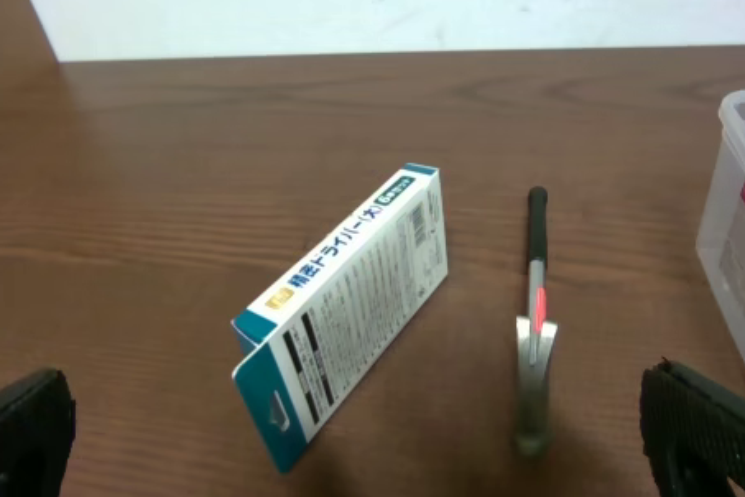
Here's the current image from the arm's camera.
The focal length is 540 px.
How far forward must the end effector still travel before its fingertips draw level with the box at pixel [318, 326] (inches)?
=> 4.4 inches.
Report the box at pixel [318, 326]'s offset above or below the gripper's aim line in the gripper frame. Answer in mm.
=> Down: 77 millimetres.
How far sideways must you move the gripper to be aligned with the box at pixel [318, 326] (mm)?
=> Left: 24 millimetres.
